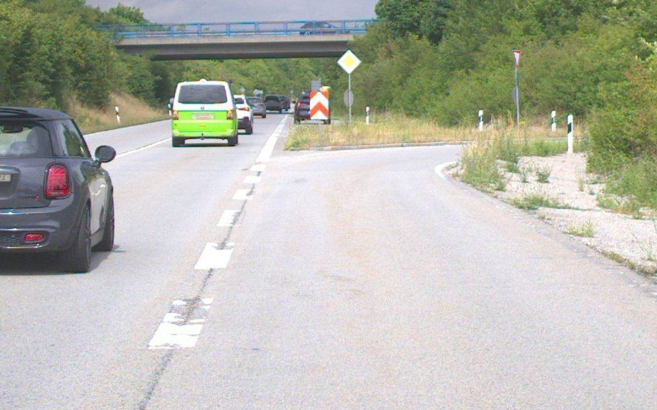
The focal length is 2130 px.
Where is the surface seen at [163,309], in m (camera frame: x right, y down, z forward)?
(-1.12, 0.71, 14.57)

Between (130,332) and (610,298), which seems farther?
(610,298)

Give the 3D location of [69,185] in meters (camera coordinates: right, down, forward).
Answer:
(-2.05, -0.16, 16.90)

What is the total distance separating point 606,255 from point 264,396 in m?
8.97

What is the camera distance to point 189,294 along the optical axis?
15601mm

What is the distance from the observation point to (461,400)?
10.3 meters

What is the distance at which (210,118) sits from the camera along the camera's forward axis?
6167cm

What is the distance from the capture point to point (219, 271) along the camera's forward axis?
17556 millimetres

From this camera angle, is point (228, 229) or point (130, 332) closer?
point (130, 332)

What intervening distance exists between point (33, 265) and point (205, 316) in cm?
410

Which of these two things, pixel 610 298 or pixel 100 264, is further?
pixel 100 264

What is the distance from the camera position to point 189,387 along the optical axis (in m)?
10.8

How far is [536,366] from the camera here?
11.6 meters

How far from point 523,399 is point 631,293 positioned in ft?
18.1

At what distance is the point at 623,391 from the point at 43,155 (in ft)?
24.1

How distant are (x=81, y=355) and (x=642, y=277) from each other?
613cm

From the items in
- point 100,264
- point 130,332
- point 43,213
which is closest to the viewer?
point 130,332

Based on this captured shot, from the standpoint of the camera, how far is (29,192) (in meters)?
16.8

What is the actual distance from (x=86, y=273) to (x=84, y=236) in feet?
1.27

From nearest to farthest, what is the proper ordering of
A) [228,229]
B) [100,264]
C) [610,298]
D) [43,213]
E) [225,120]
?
1. [610,298]
2. [43,213]
3. [100,264]
4. [228,229]
5. [225,120]

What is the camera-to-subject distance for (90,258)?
17.0m

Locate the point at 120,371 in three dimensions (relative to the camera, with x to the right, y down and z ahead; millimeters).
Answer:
(-1105, 880, 11380)

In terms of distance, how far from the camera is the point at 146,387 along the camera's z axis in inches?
425
